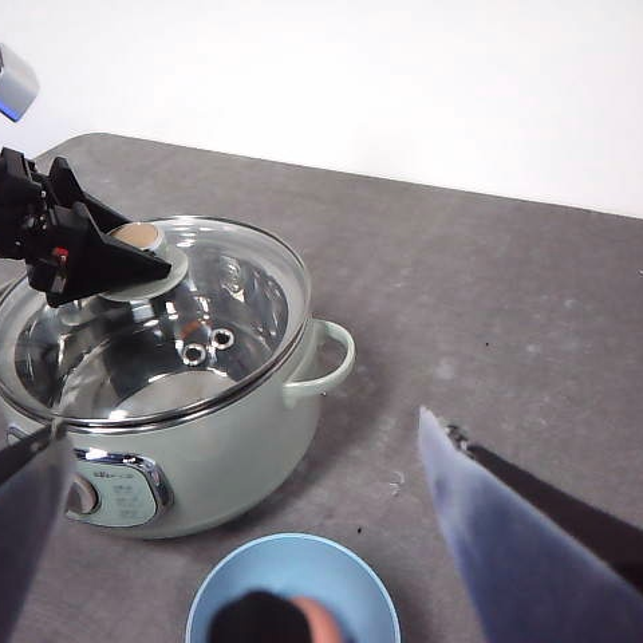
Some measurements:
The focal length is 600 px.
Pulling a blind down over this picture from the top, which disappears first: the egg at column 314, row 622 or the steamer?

the steamer

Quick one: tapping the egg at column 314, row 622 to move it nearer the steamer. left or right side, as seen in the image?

right

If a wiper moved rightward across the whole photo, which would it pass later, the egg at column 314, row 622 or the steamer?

the egg

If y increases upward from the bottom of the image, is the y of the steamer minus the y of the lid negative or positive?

negative

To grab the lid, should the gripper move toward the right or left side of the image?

left

